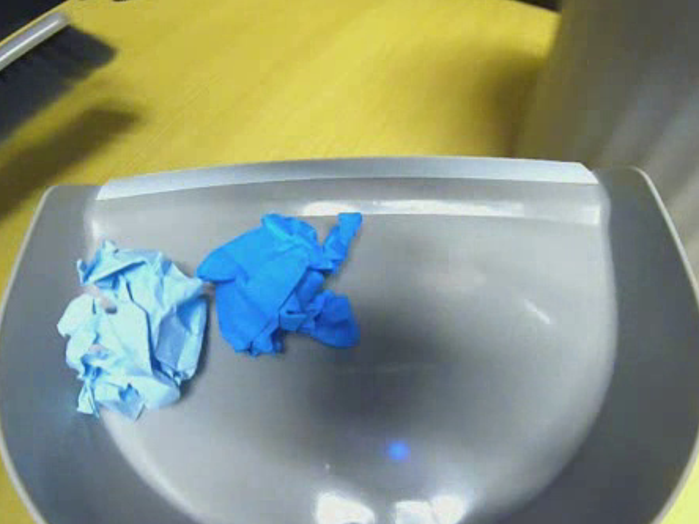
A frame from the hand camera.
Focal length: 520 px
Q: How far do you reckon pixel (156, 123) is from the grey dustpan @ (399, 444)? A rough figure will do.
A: Roughly 285 mm
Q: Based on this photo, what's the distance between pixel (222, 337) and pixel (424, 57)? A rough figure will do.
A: Roughly 294 mm
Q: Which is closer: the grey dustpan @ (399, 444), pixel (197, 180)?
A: The grey dustpan @ (399, 444)
